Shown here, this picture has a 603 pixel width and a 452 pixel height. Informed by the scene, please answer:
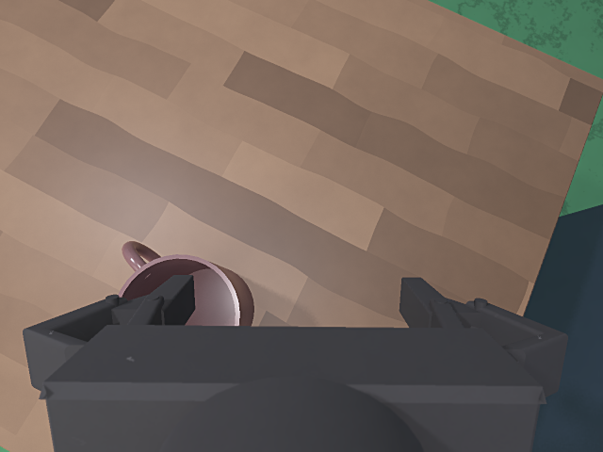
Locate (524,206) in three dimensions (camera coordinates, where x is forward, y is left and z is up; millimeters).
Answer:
(372, -238, 21)

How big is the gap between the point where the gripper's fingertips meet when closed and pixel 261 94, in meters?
0.287

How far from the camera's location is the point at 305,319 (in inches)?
13.46

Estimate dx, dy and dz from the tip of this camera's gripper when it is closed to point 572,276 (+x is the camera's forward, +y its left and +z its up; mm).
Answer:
(448, -478, -56)

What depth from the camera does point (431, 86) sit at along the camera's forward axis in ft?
1.299

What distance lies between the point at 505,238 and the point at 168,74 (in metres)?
0.405

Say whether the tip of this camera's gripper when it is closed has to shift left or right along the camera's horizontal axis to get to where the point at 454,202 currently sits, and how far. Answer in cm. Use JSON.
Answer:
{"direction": "right", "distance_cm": 16.5}

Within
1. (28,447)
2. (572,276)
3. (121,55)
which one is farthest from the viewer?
(572,276)

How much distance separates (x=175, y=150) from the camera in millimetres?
371

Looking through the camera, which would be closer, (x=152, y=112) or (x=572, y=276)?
(x=152, y=112)

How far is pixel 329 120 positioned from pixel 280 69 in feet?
0.269

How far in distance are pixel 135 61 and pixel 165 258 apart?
0.266 meters

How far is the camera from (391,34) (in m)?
0.407

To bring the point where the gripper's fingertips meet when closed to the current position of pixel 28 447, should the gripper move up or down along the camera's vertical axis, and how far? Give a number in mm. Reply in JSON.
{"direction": "down", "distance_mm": 166}

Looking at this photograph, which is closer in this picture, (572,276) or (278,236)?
(278,236)

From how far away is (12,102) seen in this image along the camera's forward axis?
1.229ft

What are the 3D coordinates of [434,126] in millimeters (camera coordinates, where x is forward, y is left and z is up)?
(387, -148, 110)

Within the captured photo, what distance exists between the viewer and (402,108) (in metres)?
0.389

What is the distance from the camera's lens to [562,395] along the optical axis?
0.520 m

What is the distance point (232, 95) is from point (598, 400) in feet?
1.996

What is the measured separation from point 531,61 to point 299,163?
30.1cm

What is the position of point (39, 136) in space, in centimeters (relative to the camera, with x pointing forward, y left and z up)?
(36.8, 27.7, 9.5)

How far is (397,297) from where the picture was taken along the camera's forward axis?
1.146ft

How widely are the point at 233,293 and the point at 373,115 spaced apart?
0.841 ft

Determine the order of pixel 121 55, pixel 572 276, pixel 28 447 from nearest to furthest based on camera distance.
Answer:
1. pixel 28 447
2. pixel 121 55
3. pixel 572 276

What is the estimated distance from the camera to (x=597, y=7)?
1173 mm
